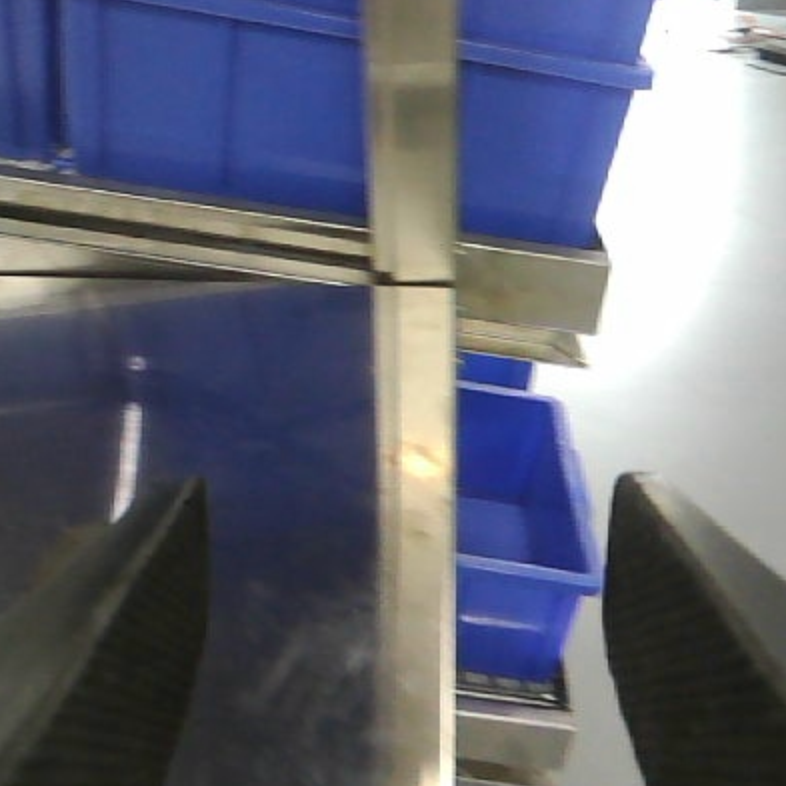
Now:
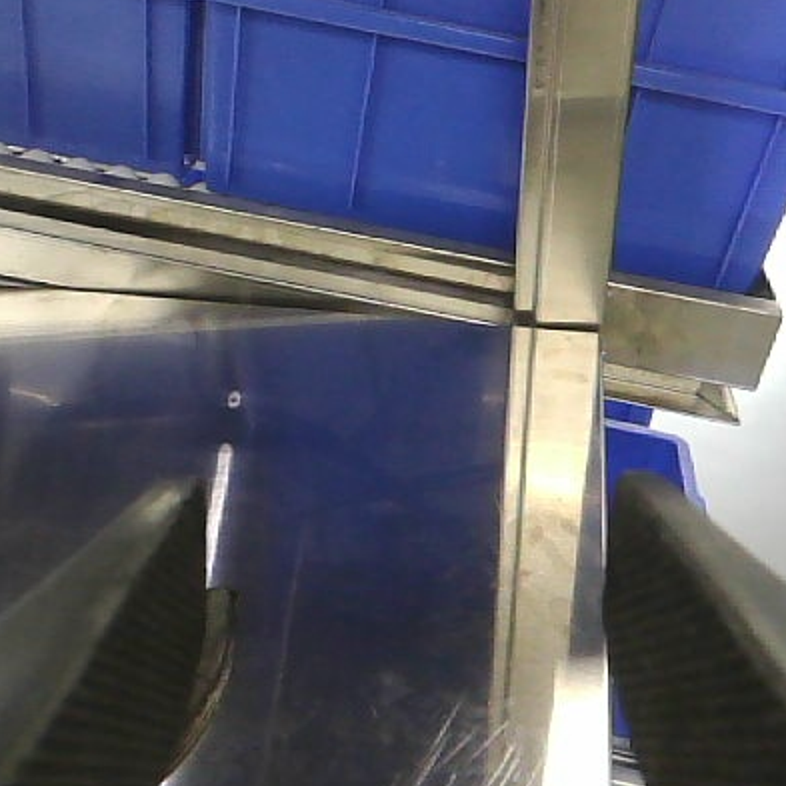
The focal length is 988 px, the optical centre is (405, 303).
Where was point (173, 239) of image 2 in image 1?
[45, 220]
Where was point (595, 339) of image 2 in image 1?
[449, 293]
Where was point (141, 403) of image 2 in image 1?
[16, 369]
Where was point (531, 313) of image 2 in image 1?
[389, 273]
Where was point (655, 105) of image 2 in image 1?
[485, 77]
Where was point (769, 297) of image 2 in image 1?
[600, 249]
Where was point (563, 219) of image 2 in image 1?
[409, 185]
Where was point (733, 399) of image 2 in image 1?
[580, 346]
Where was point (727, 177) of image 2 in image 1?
[557, 140]
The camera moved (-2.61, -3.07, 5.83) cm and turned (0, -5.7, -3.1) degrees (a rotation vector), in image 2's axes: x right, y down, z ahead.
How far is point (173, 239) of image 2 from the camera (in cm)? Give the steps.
Match in image 1: (45, 220)
Lens distortion: small
Without the rotation = (45, 220) rotated by (0, 5.7, 3.1) degrees = (158, 206)
Parallax in y = 206 - 239 = -33 px
Pixels from centre = 206 - 303 = -97 px
Depth = (focal length * move down - pixels from centre * move ahead) / parallax = (988 * (-3.07) - (-97) * 5.83) / (-33) = (-3033.16 - (-565.51)) / (-33) = -2467.65 / (-33) = 74.8 cm
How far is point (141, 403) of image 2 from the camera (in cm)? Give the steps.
Match in image 1: (16, 369)
Lens distortion: small
Without the rotation = (16, 369) rotated by (0, 5.7, 3.1) degrees = (123, 349)
Parallax in y = 349 - 403 = -54 px
Pixels from centre = 349 - 303 = 46 px
Depth = (focal length * move down - pixels from centre * move ahead) / parallax = (988 * (-3.07) - 46 * 5.83) / (-54) = (-3033.16 - 268.18) / (-54) = -3301.34 / (-54) = 61.1 cm
